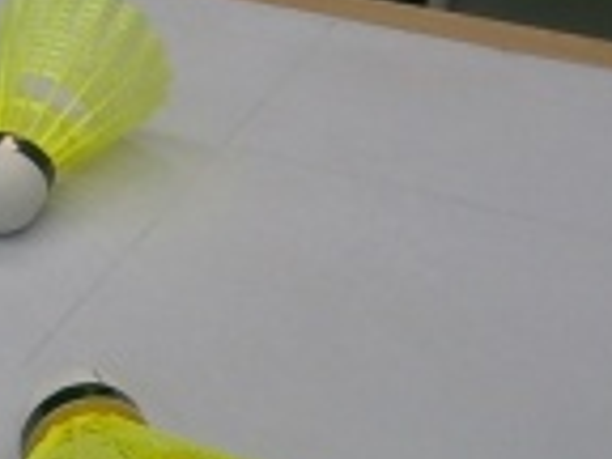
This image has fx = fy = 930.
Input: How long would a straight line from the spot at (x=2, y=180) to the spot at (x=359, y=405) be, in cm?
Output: 11.7 centimetres
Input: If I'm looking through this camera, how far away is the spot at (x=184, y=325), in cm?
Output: 24.6 centimetres
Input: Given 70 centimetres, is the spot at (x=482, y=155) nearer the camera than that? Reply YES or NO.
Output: YES
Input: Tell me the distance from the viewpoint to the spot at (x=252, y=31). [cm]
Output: 43.2 centimetres
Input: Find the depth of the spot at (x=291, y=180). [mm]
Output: 320 millimetres
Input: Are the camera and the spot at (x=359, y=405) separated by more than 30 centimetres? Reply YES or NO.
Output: NO
